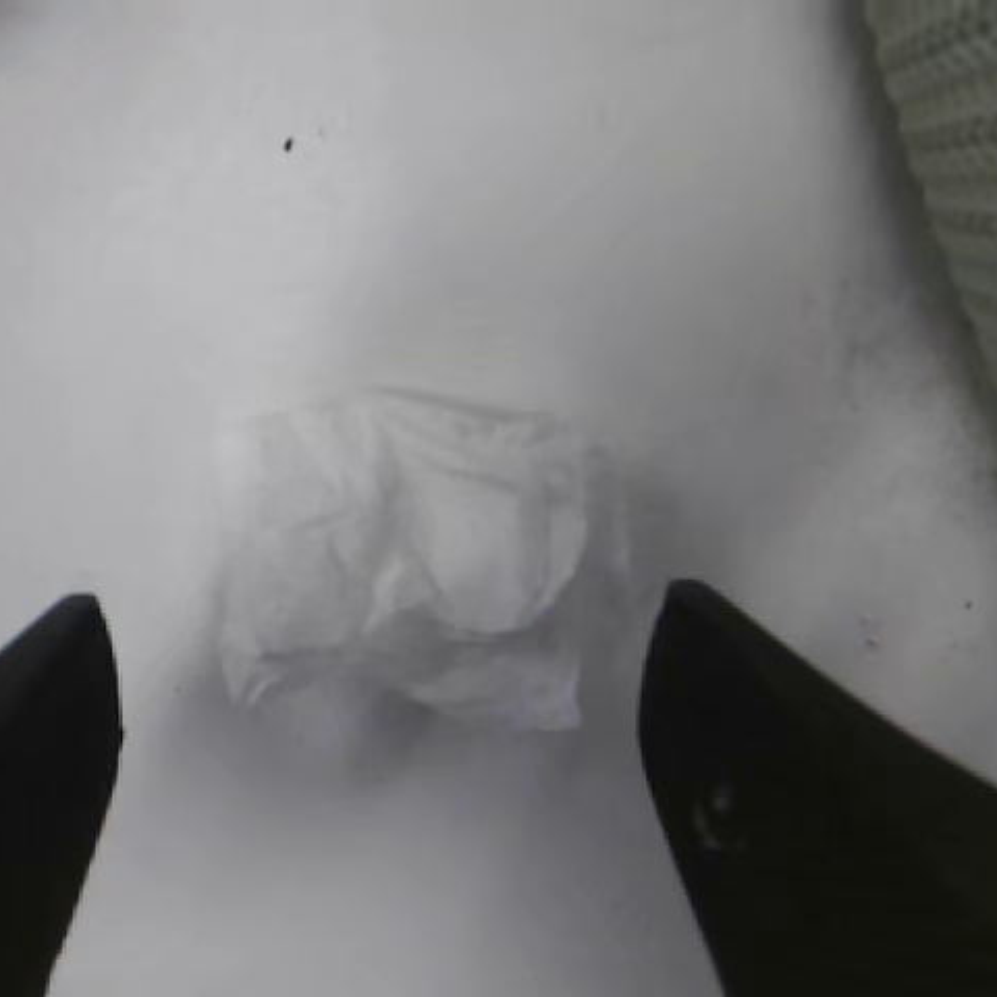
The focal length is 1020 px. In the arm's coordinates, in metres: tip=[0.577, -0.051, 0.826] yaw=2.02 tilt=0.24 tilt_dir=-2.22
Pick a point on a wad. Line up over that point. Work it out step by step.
Wad: at (408, 551)
Going straight down, the gripper lands at: (402, 587)
Offset right in the picture ≈ 0.002 m
Offset up in the picture ≈ 0.006 m
Picture right, in the arm's axes = (cos(yaw), sin(yaw)) = (cos(2.02), sin(2.02)) = (-0.434, 0.901)
Picture up, in the arm's axes = (-sin(yaw), cos(yaw)) = (-0.901, -0.434)
Move = offset right × picture right + offset up × picture up = 0.002 × (-0.434, 0.901) + 0.006 × (-0.901, -0.434) = (-0.006, -0.001) m
Target = tip + move = (0.577, -0.051) + (-0.006, -0.001) = (0.571, -0.052) m
Length of the move = √((-0.006)² + (-0.001)²) = 0.006 m
Already lined up (within 0.02 m)? 0.006 < 0.02, so yes
